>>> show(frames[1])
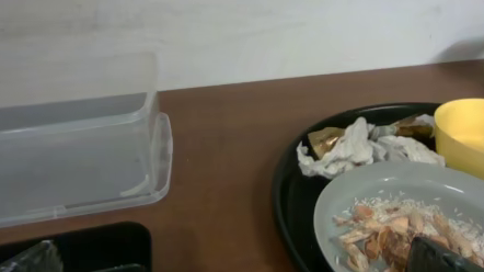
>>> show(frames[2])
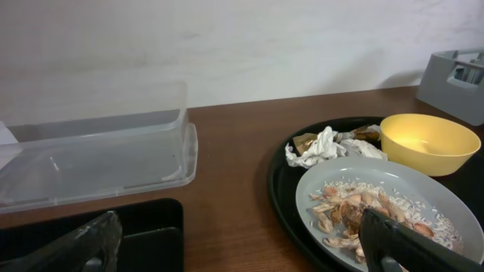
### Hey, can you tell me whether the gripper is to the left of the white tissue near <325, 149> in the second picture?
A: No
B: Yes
B

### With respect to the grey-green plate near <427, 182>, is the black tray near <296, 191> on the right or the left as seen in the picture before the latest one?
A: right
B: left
B

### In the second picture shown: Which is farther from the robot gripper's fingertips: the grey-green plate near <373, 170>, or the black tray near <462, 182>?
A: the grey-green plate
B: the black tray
B

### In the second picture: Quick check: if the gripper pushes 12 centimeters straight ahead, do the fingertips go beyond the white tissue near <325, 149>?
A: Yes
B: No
B

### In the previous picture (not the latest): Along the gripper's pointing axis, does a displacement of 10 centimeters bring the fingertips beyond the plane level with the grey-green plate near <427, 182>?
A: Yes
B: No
B

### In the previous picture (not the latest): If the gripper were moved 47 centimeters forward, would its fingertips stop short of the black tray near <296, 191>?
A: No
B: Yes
A

